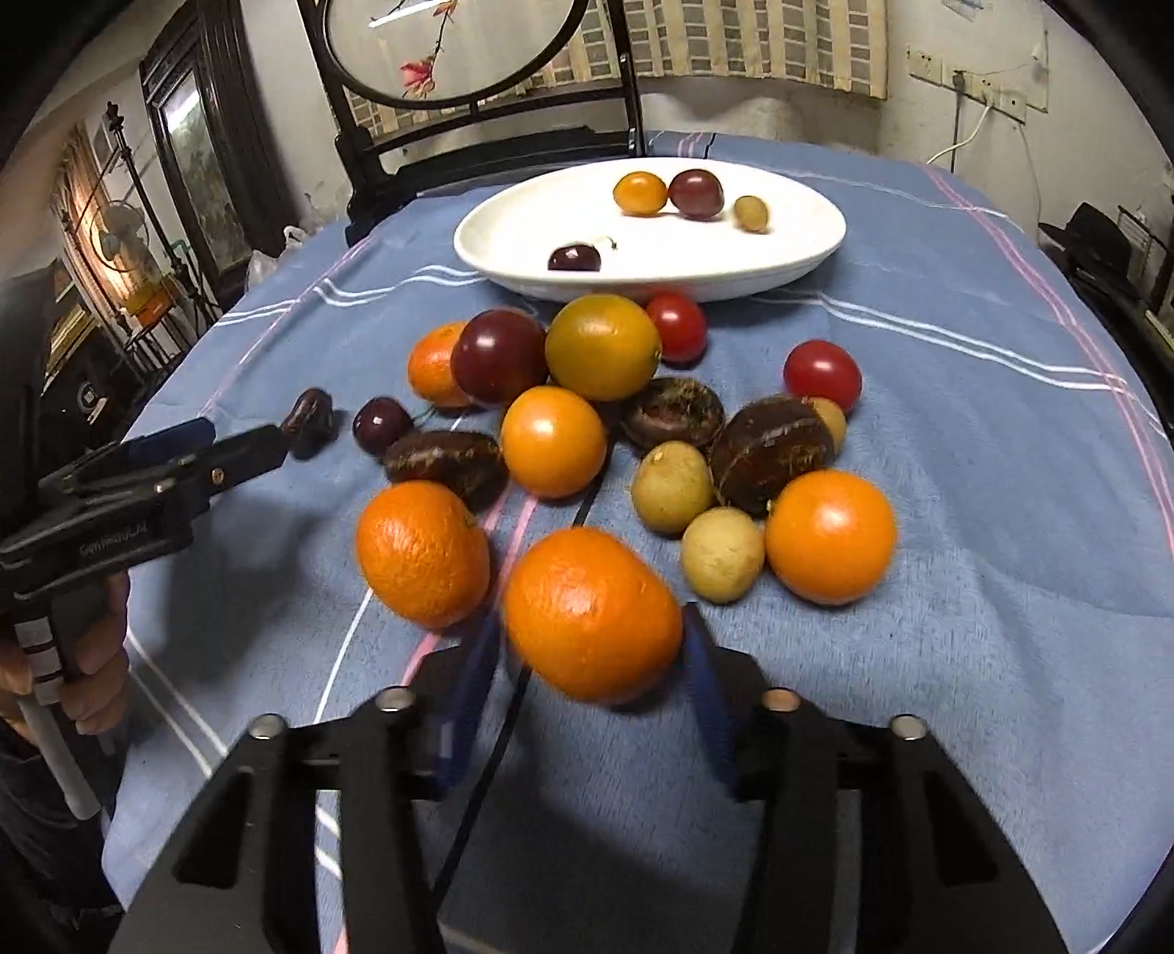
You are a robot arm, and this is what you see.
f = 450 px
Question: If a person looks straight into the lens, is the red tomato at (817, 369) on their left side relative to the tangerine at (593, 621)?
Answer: Yes

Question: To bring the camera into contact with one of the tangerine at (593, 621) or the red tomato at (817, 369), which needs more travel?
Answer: The red tomato

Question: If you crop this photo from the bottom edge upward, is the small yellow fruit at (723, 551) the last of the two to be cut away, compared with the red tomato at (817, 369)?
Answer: No

